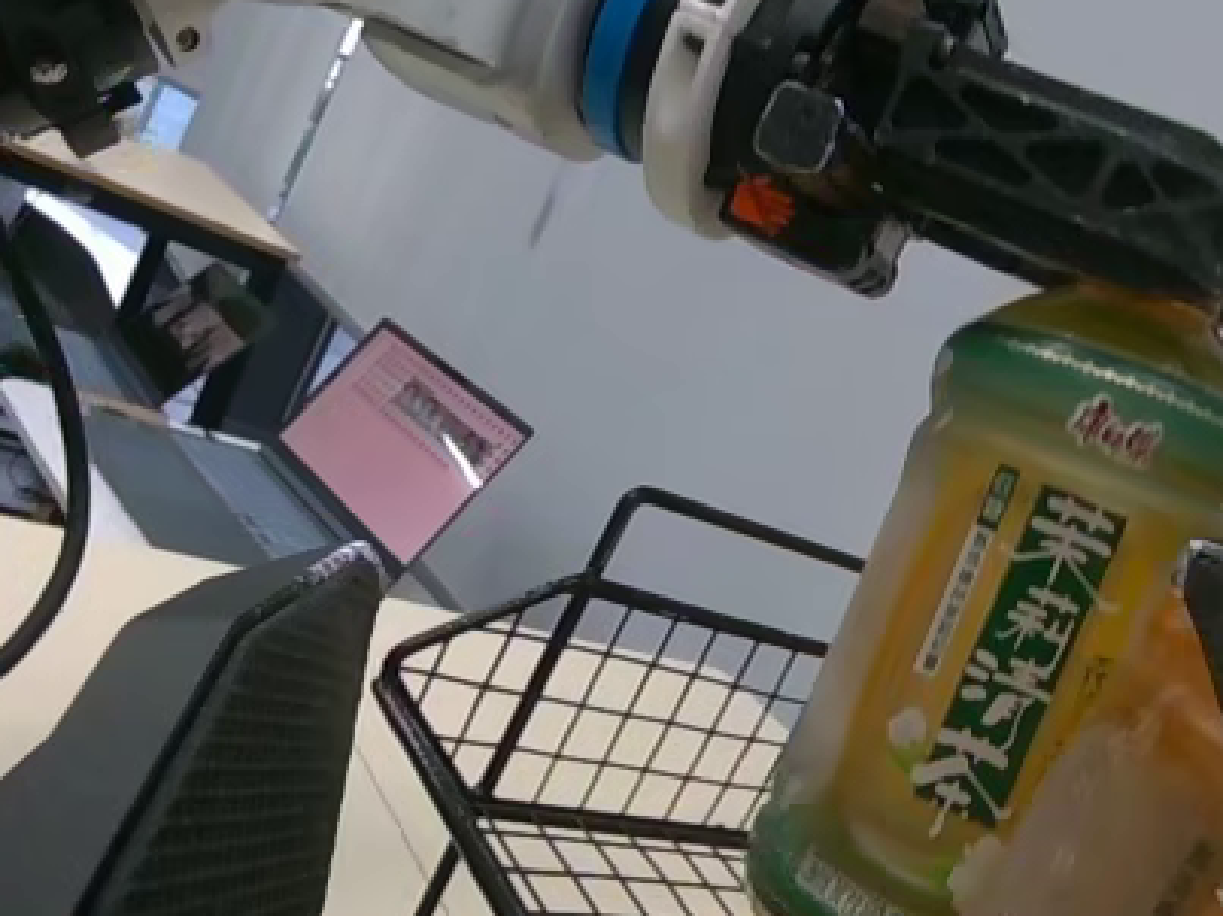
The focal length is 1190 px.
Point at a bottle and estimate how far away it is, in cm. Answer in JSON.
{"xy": [1094, 435], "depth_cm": 17.7}
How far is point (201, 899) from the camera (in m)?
0.067
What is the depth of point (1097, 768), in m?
0.161
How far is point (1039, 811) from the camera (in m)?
0.171
